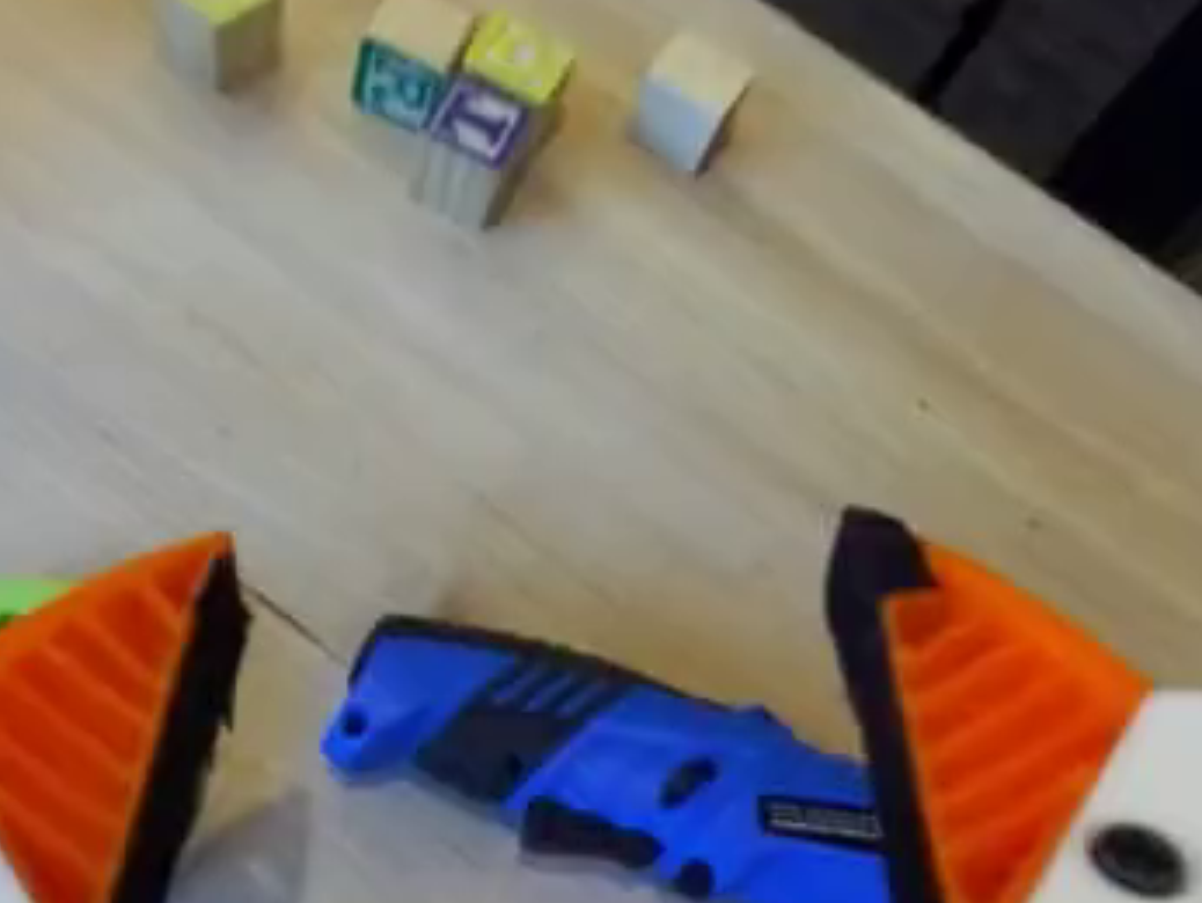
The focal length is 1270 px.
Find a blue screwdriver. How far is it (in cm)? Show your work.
Location: (613, 776)
Edge pixels: (606, 864), (660, 685)
Size in the image = √((660 - 606)² + (864 - 685)²) = 187 px
Real size ≈ 4.6 cm
Distance from the camera = focal length × real size / size in the image = 1270 × 4.6 / 187 = 31.2 cm
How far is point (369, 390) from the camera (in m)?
0.384
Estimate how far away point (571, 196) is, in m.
0.433
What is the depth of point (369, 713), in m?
0.304
